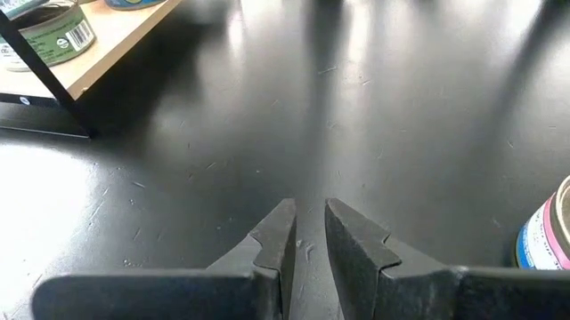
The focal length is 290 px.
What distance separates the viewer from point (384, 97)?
261 mm

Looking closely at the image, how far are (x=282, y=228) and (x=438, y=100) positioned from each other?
23.2 centimetres

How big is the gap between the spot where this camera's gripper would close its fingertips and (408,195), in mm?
110

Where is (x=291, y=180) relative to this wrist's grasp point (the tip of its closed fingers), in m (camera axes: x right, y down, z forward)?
(-0.007, -0.007, 0.098)

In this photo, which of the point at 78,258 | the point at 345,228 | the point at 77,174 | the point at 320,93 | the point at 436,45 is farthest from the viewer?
the point at 436,45

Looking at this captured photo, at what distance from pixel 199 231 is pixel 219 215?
1.6 centimetres

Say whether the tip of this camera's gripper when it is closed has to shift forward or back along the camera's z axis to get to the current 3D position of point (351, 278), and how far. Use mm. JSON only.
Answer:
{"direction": "back", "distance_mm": 34}

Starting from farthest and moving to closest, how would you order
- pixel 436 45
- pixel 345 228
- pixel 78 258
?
pixel 436 45 > pixel 78 258 > pixel 345 228

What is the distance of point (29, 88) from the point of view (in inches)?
8.97

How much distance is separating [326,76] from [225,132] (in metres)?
0.118

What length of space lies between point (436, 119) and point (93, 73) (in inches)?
11.59

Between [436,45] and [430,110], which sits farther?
[436,45]

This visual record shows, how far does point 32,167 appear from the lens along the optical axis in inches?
9.18

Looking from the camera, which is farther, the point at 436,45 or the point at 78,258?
the point at 436,45

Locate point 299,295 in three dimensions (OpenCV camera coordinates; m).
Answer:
(0.007, 0.072, 0.157)

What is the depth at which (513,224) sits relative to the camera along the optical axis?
0.175 meters

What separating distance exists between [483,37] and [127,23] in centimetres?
38.3

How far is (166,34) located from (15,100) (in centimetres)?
19.5

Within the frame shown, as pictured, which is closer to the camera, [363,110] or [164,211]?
[164,211]

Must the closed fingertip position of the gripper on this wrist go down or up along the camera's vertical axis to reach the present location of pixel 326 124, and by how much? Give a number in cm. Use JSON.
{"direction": "up", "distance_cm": 5.1}

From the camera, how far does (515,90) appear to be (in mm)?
256

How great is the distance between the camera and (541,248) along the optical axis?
0.134 metres

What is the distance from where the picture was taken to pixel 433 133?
228 mm

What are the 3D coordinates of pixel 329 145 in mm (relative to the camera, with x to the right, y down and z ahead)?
(33, -14, 227)

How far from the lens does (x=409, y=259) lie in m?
0.063

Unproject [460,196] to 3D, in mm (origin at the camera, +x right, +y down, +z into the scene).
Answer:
(115, 22, 190)

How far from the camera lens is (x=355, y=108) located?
25.3cm
